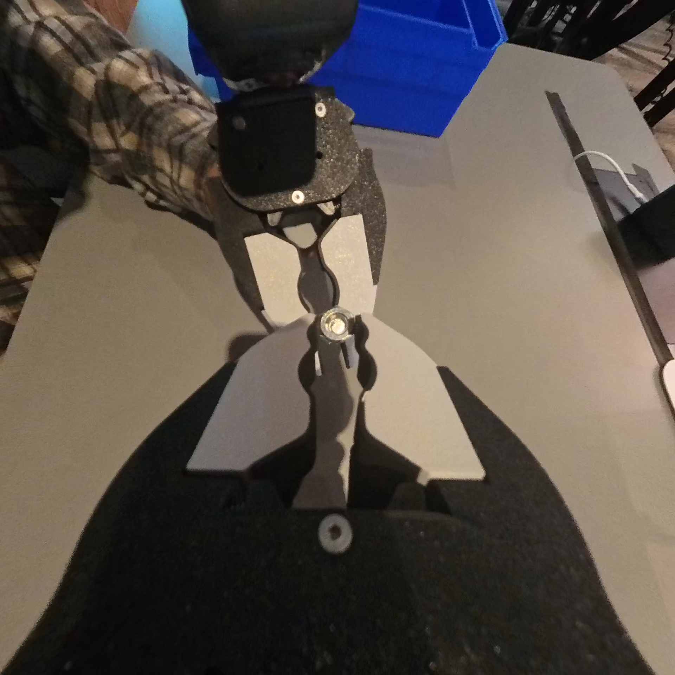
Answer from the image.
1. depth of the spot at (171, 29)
0.346 m
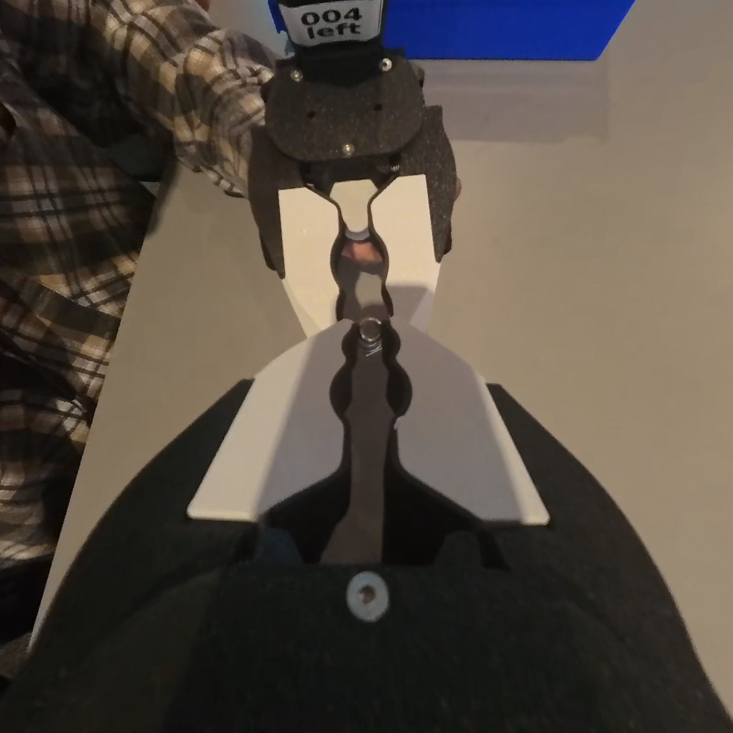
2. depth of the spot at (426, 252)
0.158 m
